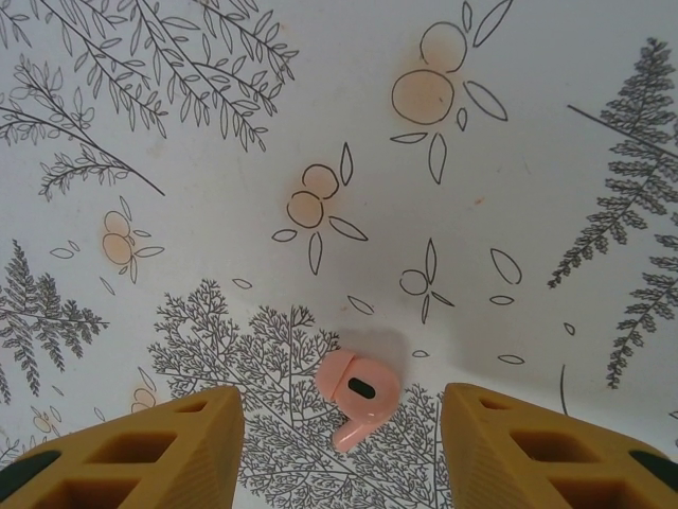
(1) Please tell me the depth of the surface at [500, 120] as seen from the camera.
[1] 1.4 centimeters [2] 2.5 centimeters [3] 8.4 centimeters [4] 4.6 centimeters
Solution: [3] 8.4 centimeters
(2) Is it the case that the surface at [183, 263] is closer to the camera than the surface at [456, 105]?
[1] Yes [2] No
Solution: [2] No
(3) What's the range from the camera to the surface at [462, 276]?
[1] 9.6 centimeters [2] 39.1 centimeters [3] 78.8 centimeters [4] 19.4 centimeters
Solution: [1] 9.6 centimeters
